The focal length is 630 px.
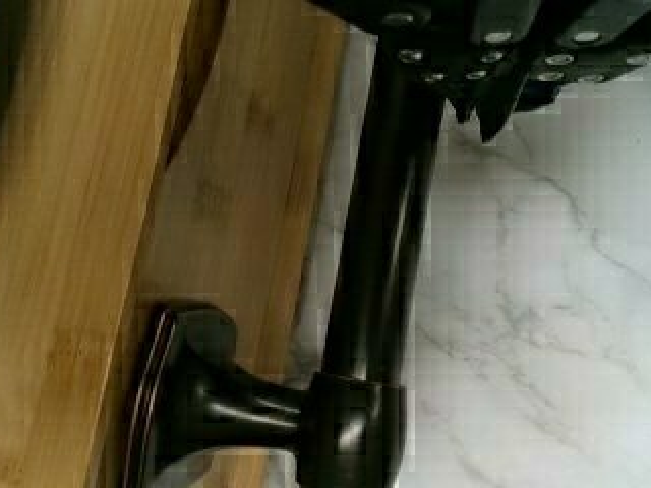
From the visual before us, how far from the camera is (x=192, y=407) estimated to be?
0.420 ft

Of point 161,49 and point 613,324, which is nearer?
point 161,49

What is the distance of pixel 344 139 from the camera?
227 mm

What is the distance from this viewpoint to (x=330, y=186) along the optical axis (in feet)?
0.749

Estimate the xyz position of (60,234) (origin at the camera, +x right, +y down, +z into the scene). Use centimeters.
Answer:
(-4.9, -0.2, 11.9)

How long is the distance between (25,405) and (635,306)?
0.175m

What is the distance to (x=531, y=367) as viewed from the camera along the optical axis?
205 mm

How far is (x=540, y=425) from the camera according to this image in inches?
8.01

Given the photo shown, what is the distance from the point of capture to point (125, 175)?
117 mm

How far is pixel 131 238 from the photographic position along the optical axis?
0.116 m

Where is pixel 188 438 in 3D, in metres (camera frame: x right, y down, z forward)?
(-0.028, 0.039, 0.128)

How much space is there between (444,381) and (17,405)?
0.445 feet

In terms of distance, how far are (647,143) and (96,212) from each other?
0.174 meters

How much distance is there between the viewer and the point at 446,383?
0.695 ft

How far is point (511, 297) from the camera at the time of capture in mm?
208

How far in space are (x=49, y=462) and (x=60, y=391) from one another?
0.013m

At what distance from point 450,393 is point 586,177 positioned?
8.6 centimetres

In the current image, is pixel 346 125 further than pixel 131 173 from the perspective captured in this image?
Yes

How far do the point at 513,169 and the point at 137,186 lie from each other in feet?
0.456

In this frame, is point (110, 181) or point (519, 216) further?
point (519, 216)

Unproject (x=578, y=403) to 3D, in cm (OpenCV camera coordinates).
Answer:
(8.2, 5.2, 20.2)
